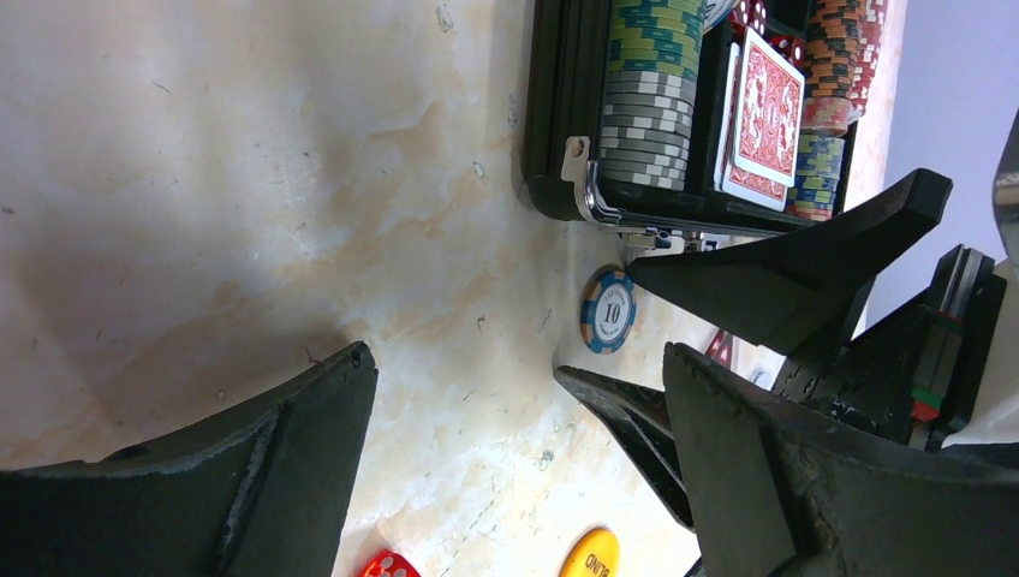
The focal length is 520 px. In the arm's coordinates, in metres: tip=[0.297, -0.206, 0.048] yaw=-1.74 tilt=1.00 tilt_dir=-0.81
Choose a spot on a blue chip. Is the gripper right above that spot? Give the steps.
Blue chip: at (609, 305)
Spot straight below the gripper: (442, 334)
Error right in the picture ≈ 0.093 m
Error up in the picture ≈ 0.000 m
Picture right, in the arm's axes = (cos(yaw), sin(yaw)) = (cos(-1.74), sin(-1.74)) = (-0.168, -0.986)
Picture up, in the arm's axes = (-sin(yaw), cos(yaw)) = (0.986, -0.168)
Move = error right * picture right + error up * picture up = 0.093 * (-0.168, -0.986) + 0.000 * (0.986, -0.168) = (-0.016, -0.092) m
New position = tip + move = (0.297, -0.206) + (-0.016, -0.092) = (0.281, -0.298) m
Length of the move = sqrt((-0.016)^2 + (-0.092)^2) = 0.093 m
Lined up (within 0.02 m)? 0.093 >= 0.02, so no
